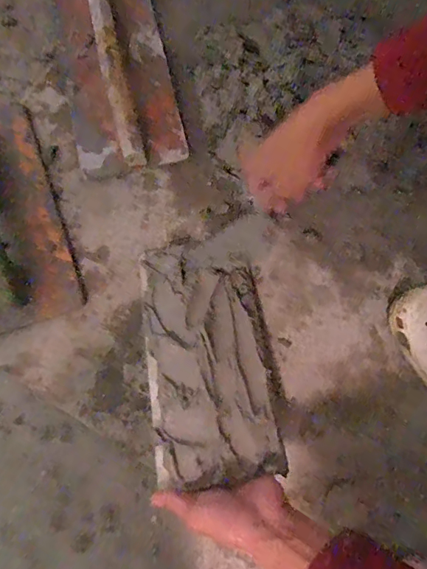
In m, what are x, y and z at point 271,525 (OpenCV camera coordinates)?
(0.050, 0.209, 0.389)

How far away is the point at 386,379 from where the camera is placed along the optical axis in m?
0.539

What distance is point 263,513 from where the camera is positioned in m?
0.396

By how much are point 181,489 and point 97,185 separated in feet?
1.246

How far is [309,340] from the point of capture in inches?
21.52

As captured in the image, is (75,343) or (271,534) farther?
(75,343)

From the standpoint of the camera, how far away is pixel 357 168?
0.547 m

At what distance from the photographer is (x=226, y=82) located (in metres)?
0.528

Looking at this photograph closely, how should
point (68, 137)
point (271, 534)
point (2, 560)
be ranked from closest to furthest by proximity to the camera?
point (271, 534) < point (2, 560) < point (68, 137)

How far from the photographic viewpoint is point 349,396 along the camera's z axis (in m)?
0.539

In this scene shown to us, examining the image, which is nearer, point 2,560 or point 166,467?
point 166,467

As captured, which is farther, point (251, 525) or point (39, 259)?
point (39, 259)

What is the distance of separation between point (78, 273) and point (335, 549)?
406 mm

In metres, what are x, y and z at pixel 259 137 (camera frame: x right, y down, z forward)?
(0.058, -0.185, 0.530)

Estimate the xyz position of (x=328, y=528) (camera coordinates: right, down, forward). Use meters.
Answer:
(0.132, 0.278, 0.511)

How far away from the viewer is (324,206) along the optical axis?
0.558 meters

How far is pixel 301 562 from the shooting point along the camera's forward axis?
1.226ft

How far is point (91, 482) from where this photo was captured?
1.726ft

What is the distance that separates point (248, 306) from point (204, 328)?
61 mm

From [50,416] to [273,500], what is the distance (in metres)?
0.286

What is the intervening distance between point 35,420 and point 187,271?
0.260 m

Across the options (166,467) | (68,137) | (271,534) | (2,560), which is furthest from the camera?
(68,137)

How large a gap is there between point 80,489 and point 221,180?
0.413 m
